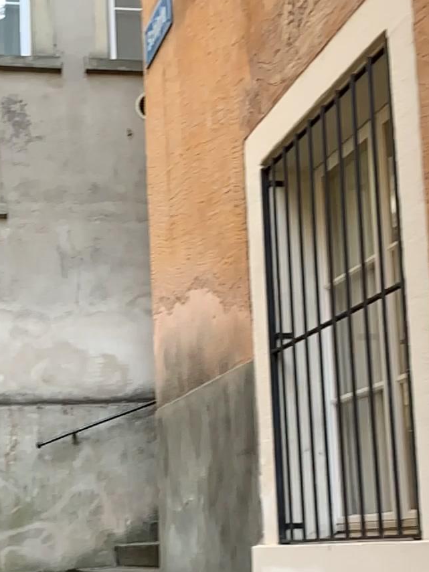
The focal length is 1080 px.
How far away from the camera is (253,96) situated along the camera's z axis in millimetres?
4138

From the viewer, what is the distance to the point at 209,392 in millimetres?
4634

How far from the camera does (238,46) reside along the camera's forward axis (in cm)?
430

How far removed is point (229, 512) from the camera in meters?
4.24

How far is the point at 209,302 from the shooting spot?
4.75 metres

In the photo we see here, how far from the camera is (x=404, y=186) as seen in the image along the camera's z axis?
3.04m

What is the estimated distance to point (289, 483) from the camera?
12.7 feet

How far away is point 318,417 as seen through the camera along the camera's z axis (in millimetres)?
3909

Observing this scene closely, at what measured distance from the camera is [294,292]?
414 centimetres
